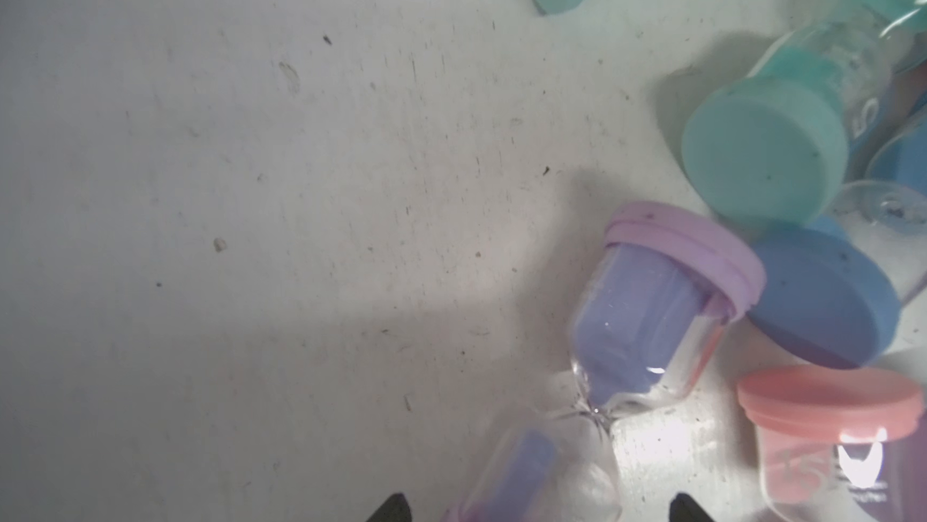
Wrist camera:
How far does the TCP still need to travel forward to reach the level of the purple hourglass at column 634, row 323?
1.8 cm
gripper has to go right for the blue hourglass at column 812, row 302? (Y/N)
Y
In the wrist camera image, what side-to-side and up-down translation aligns the tool tip with the purple hourglass at column 634, row 323?
right 3.2 cm and up 3.9 cm
How far in front of the end effector tip, along its axis, is the blue hourglass at column 812, row 302?
3.6 cm
